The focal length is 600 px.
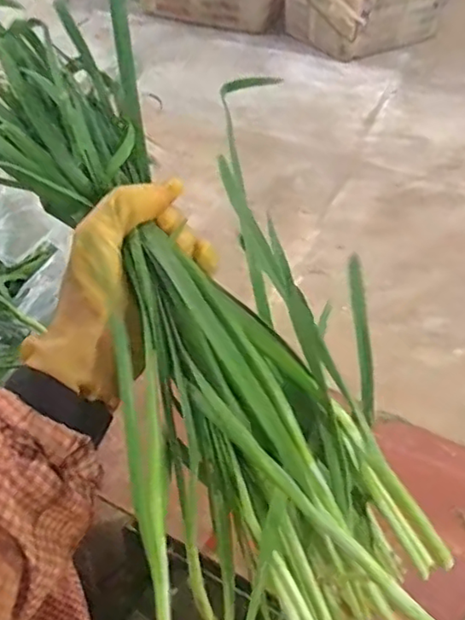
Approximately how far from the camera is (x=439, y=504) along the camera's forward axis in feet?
2.202

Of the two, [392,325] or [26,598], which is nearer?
[26,598]

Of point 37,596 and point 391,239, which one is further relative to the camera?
point 391,239

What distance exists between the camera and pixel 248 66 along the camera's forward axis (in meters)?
2.360

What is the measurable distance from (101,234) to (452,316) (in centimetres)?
126.2

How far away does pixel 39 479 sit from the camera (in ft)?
1.042

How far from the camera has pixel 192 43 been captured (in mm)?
2526

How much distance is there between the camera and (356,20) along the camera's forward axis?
7.878 ft

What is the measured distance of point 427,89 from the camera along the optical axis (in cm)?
236.0

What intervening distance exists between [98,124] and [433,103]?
6.993 feet

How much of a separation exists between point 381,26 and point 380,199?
41.33 inches

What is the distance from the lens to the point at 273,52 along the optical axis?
8.301 ft

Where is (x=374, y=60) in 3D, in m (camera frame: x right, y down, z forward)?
(0.582, -1.015, 2.555)

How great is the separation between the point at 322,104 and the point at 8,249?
1.636 m

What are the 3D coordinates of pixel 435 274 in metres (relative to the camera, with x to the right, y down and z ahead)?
(0.526, -0.088, 1.560)

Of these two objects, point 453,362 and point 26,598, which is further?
point 453,362

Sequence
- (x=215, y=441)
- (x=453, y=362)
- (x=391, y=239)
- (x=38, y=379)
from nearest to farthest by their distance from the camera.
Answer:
1. (x=215, y=441)
2. (x=38, y=379)
3. (x=453, y=362)
4. (x=391, y=239)

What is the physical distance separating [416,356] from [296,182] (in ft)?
2.317

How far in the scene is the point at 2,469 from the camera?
307mm

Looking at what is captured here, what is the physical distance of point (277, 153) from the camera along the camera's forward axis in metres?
1.894

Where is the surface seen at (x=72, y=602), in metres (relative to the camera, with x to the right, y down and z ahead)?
(-0.143, 0.263, 0.521)

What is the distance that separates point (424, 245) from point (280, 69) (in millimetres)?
1117

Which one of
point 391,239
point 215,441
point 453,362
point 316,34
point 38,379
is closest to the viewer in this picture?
point 215,441
